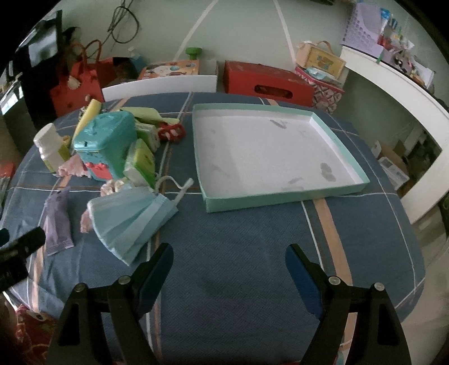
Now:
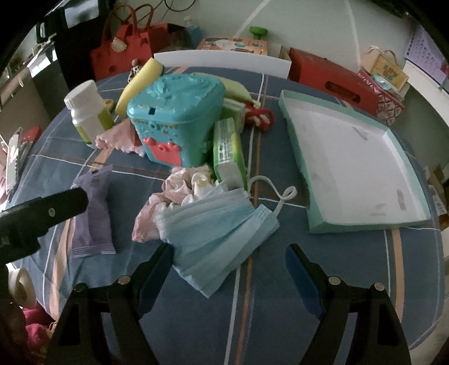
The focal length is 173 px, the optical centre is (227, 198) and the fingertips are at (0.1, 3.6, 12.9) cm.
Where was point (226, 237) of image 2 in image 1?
[134, 219]
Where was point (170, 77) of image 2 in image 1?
[99, 117]
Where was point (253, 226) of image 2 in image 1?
[152, 209]
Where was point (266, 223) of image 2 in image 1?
[163, 206]
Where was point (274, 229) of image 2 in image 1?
[174, 211]
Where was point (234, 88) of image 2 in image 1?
[148, 114]
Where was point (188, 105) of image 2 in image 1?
[104, 136]
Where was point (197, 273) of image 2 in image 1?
[117, 246]
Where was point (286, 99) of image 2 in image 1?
[196, 112]
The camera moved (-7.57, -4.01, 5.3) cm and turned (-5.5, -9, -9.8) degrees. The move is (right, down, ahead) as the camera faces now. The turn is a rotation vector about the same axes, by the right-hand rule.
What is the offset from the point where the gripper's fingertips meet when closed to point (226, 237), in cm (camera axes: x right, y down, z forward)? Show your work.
Match in image 1: (134, 219)
Lens distortion: too large to triangulate
Depth by eye ≈ 12.5 cm
Right of the camera = (x - centre x) × depth / focal length = (226 - 227) × 12.5 / 173 = -0.1 cm
Down from the camera = (y - centre y) × depth / focal length = (237 - 198) × 12.5 / 173 = 2.8 cm
From the fingertips = (right, down, depth) - fingertips = (-0.1, 2.8, 12.5) - (0.1, 3.6, 12.9) = (-0.2, -0.8, -0.4) cm
Between the fingers? yes
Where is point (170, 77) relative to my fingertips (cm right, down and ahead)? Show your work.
Match in image 1: (99, 117)
Lens distortion: too large to triangulate
Depth by eye ≈ 13.8 cm
Right of the camera ≈ -5.8 cm
Down from the camera ≈ -12.3 cm
From the fingertips = (right, down, depth) - fingertips = (-5.8, -12.3, 13.8) - (0.1, 3.6, 12.9) = (-5.9, -15.9, 0.9) cm
Between the fingers? no
